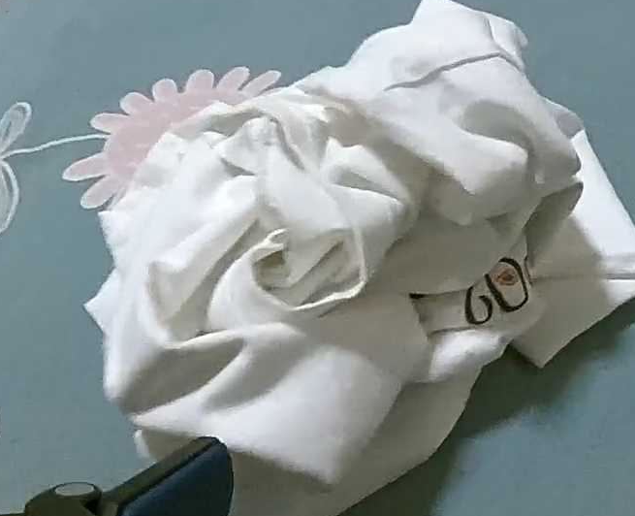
(1) Distance of pixel (457, 86) from the lens?
(A) 21.4 cm (B) 5.5 cm (C) 10.8 cm (D) 42.3 cm
Solution: A
(2) Assess if pixel (48, 480) is at a larger distance from the camera than pixel (431, 175).
(A) Yes (B) No
Solution: A
(3) Is pixel (117, 512) at less than 20 cm from the camera?
(A) No (B) Yes
Solution: B
(4) Which has more distance from the camera: pixel (185, 86) or pixel (307, 194)?
(A) pixel (307, 194) (B) pixel (185, 86)
Solution: B
